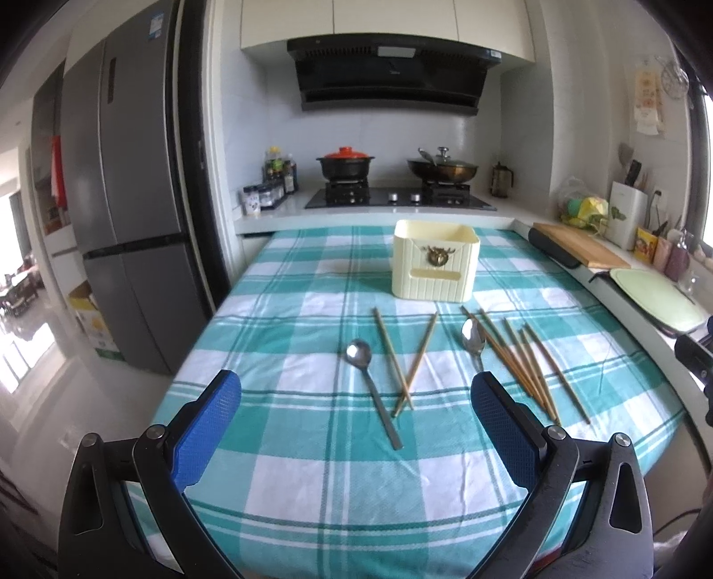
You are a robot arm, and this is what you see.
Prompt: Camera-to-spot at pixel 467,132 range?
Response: Roughly 120.8 cm from the viewpoint.

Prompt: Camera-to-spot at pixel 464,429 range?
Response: Roughly 28.0 cm from the viewpoint.

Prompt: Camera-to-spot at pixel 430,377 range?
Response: Roughly 35.9 cm from the viewpoint.

